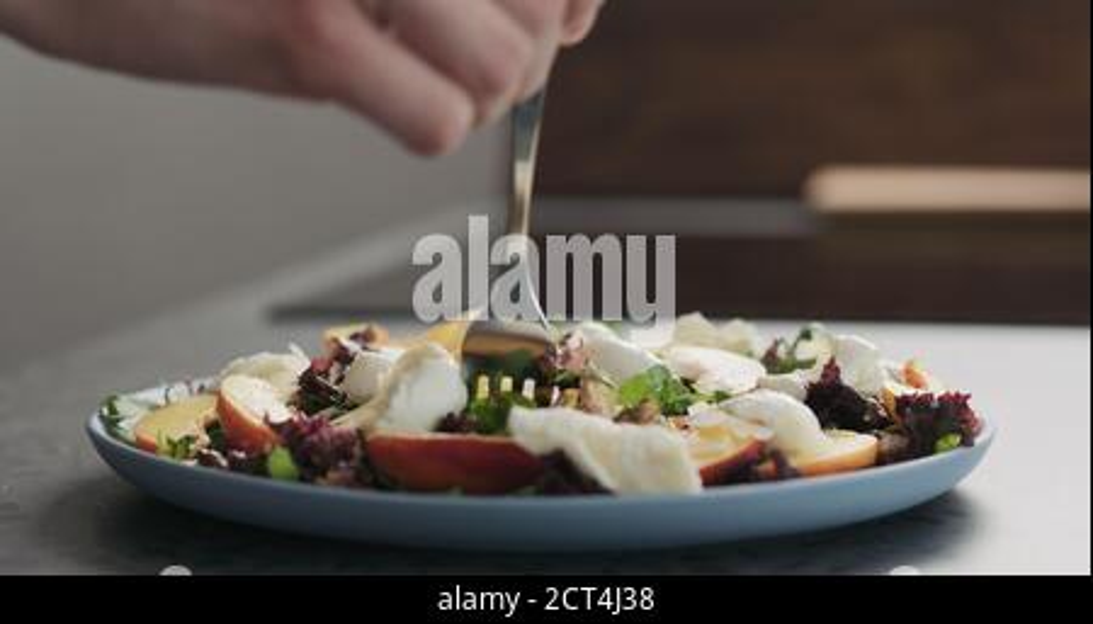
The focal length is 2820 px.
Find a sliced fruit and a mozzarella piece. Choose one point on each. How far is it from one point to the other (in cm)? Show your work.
Sliced fruit: at (452, 462), depth ≈ 81.0 cm
Mozzarella piece: at (610, 450), depth ≈ 80.5 cm
Offset in the image plane ≈ 4.5 cm
Depth offset = 81.0 − 80.5 = 0.5 cm
Total distance = √(offset in the image plane² + depth offset²) = √(4.5² + 0.5²) = 4.5 cm
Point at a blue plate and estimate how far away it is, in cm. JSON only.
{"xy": [547, 511], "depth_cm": 78.2}
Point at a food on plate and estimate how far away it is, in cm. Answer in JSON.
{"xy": [552, 409], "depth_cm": 82.5}
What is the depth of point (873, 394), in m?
0.926
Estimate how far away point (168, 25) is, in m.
0.812
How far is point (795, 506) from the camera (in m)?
0.810
